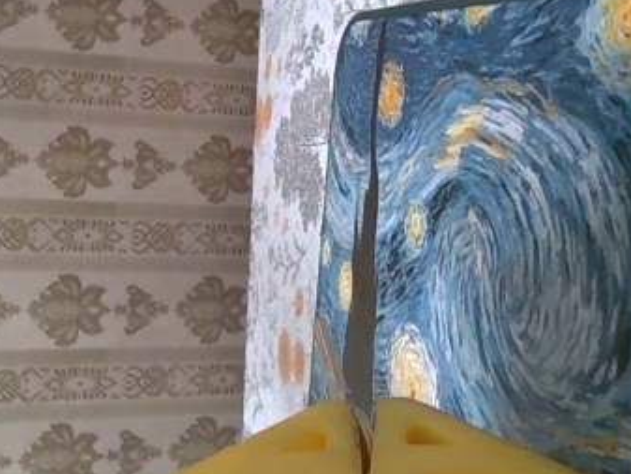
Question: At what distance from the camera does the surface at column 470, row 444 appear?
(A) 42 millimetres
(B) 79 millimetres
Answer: B

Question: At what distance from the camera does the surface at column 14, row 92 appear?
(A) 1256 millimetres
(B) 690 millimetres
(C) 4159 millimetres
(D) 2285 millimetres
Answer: B

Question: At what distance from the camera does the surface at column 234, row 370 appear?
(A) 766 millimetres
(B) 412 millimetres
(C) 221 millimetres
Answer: A

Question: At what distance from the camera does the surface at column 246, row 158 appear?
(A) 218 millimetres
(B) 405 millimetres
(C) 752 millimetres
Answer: C

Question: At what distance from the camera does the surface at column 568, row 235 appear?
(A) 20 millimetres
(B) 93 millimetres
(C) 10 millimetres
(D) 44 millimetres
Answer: B

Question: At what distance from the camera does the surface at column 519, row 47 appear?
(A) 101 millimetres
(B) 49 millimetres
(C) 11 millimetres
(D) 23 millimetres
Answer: A

